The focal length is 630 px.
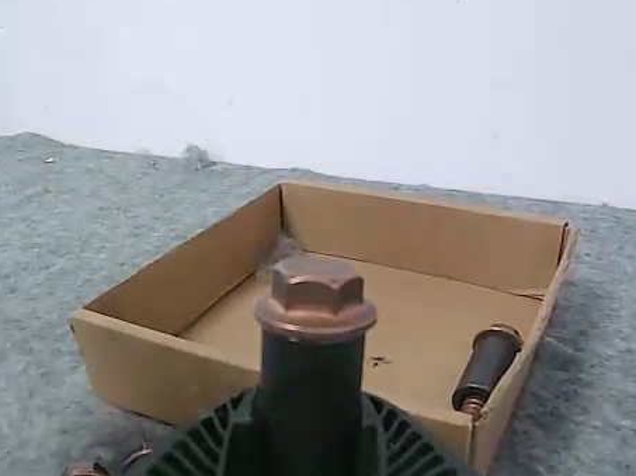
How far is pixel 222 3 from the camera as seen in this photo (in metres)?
0.480

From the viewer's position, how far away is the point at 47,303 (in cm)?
32.6

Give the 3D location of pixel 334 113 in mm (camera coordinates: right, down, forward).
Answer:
(13, -91, 470)

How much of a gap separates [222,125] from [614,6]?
0.979 ft

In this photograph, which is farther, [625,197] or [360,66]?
[360,66]

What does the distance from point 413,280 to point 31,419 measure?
0.584 feet

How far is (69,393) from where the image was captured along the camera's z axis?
25.4cm

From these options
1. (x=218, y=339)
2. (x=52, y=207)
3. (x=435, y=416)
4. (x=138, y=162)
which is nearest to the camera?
(x=435, y=416)

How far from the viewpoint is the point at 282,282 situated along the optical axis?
10.2 cm

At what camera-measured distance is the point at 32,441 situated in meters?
0.229

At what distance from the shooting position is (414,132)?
0.445 m

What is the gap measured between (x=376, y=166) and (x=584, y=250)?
0.175 metres

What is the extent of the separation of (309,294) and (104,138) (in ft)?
1.775

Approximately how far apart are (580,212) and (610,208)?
2.0 cm

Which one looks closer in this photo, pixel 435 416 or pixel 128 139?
pixel 435 416

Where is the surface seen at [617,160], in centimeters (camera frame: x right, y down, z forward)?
(18.4, -4.7, 38.6)

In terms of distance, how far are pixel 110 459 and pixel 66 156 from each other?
44.3cm

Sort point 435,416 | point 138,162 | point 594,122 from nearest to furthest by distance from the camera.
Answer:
point 435,416
point 594,122
point 138,162

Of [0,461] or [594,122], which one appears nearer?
[0,461]

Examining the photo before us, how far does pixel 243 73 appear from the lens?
49.5 centimetres

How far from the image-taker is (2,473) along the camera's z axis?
0.216m

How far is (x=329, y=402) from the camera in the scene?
100 mm

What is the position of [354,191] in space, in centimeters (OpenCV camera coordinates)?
(1.9, -2.3, 32.1)
